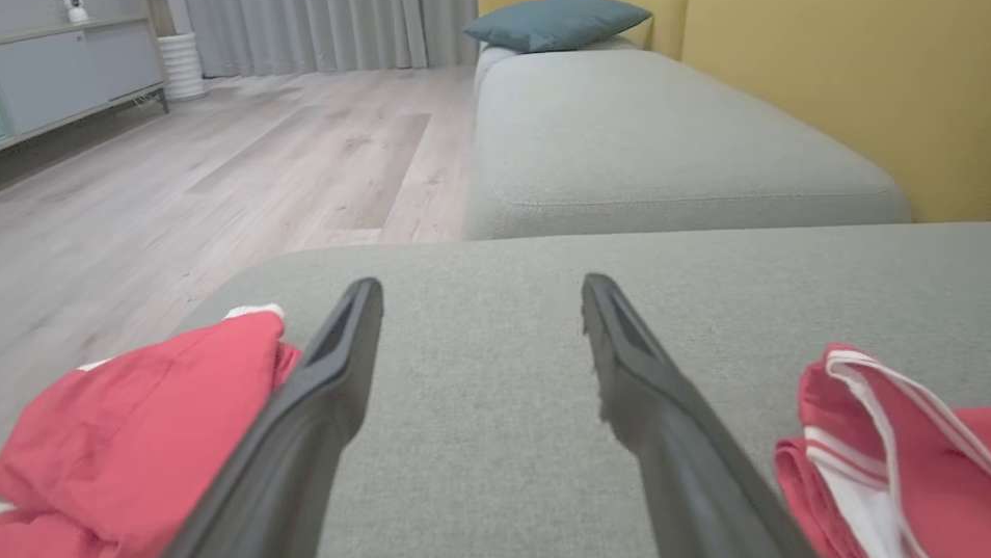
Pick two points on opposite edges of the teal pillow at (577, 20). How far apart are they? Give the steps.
Actual size ≈ 64.7 cm
Edge pixels: (464, 28), (650, 16)
Apparent size = √((650 - 464)² + (28 - 16)²) = 186 px
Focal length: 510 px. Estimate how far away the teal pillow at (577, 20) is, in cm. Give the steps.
Distance = focal length · actual size / apparent size = 510 · 64.7 / 186 = 177.4 cm
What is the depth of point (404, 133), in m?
2.15
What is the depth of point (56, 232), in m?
1.43
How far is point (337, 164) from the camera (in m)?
1.82
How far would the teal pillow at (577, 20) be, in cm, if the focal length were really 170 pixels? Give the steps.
Distance = focal length · actual size / apparent size = 170 · 64.7 / 186 = 59.1 cm
